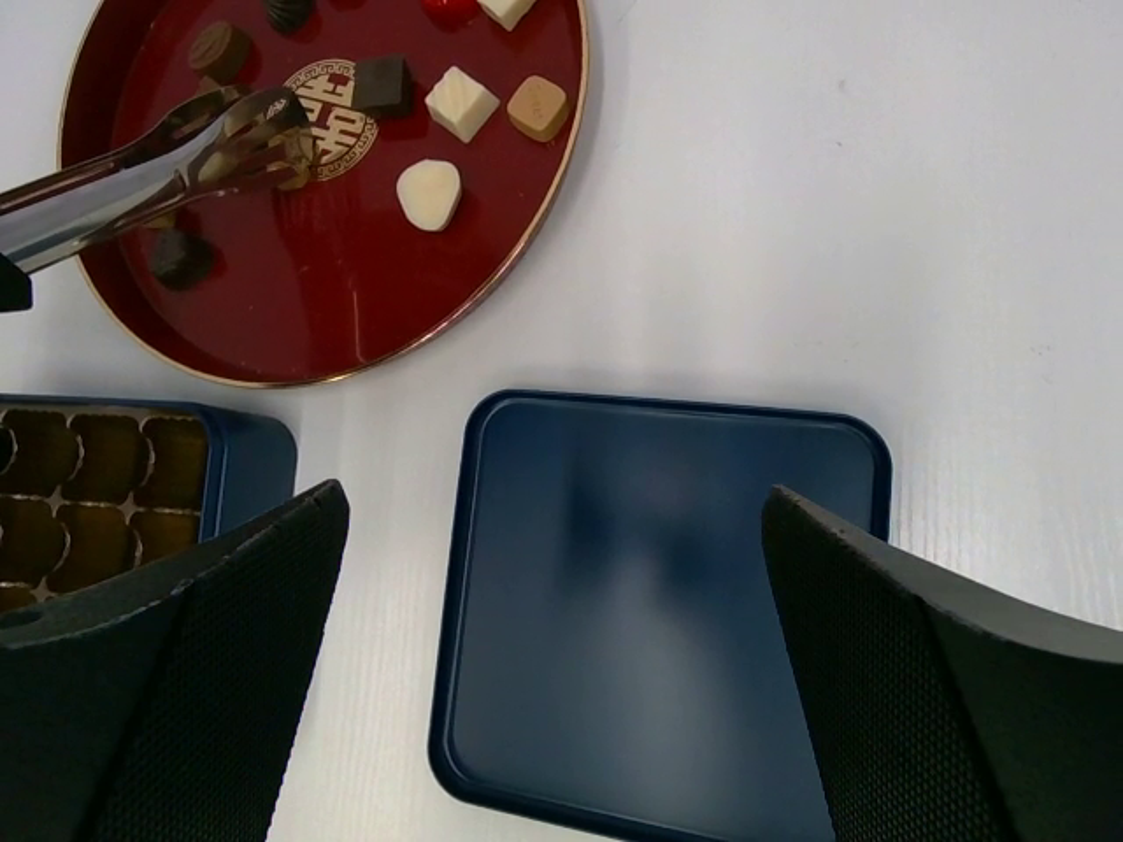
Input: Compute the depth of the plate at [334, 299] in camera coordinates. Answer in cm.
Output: about 35.3 cm
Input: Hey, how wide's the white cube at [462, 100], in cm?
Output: about 3.0 cm
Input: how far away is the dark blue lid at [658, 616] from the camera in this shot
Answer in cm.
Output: about 30.1 cm
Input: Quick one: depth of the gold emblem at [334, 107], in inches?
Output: about 14.5 in
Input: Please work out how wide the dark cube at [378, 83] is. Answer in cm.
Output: about 2.9 cm
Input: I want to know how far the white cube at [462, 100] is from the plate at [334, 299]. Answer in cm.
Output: about 11.8 cm
